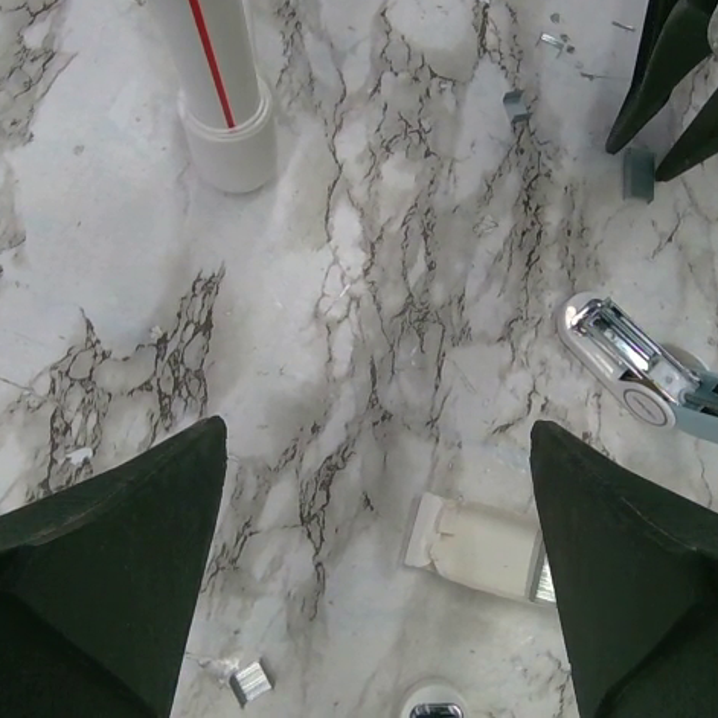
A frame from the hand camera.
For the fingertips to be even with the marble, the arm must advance 10 centimeters.
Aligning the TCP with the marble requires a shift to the left.
